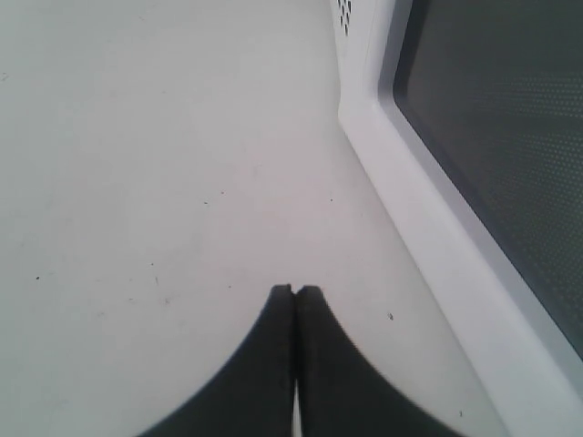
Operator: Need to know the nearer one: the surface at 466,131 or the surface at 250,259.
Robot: the surface at 466,131
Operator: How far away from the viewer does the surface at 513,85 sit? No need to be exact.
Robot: about 19 centimetres
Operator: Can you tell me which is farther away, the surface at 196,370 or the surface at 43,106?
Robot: the surface at 43,106
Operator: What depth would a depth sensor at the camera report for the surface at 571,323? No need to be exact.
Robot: about 17 centimetres
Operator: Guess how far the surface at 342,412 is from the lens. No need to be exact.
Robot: about 6 centimetres
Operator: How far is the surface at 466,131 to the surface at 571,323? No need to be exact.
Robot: about 10 centimetres
